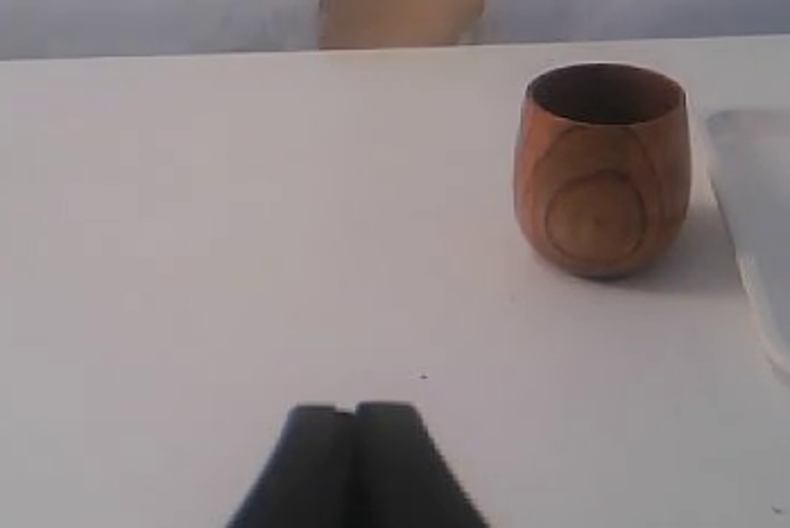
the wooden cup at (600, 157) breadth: 7.1 centimeters
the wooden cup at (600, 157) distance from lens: 45.1 centimeters
